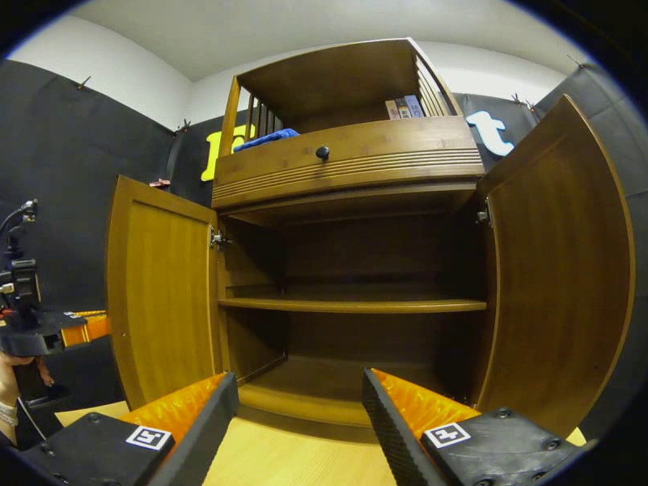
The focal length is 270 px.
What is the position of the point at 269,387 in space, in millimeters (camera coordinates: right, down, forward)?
(-136, 437, 580)

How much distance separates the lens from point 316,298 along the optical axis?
0.545 m

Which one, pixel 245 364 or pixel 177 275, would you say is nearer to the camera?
pixel 177 275

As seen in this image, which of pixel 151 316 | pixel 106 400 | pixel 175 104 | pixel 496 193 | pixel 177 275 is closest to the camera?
pixel 496 193

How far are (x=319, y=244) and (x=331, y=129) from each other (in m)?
0.437

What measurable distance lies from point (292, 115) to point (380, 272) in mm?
780

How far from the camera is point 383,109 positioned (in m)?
0.857

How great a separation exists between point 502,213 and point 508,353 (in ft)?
0.723

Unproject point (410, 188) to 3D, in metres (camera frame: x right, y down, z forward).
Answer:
(0.151, -0.108, 0.423)

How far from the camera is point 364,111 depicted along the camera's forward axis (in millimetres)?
881

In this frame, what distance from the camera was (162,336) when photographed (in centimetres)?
36.6

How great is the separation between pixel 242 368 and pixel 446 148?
2.372 ft

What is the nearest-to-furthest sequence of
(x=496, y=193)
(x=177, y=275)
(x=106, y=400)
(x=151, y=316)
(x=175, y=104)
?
1. (x=496, y=193)
2. (x=151, y=316)
3. (x=177, y=275)
4. (x=106, y=400)
5. (x=175, y=104)

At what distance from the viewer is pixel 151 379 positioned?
316mm

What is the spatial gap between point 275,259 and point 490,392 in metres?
0.685

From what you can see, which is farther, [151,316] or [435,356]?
[435,356]

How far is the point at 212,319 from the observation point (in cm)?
49.8

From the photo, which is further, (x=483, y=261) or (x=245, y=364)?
(x=245, y=364)

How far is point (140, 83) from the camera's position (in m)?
1.192

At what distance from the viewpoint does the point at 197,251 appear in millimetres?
487

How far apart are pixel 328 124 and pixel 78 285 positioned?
1191 mm

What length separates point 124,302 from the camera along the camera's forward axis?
1.003ft

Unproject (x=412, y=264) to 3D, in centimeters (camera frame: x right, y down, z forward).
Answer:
(26.2, 7.0, 73.4)
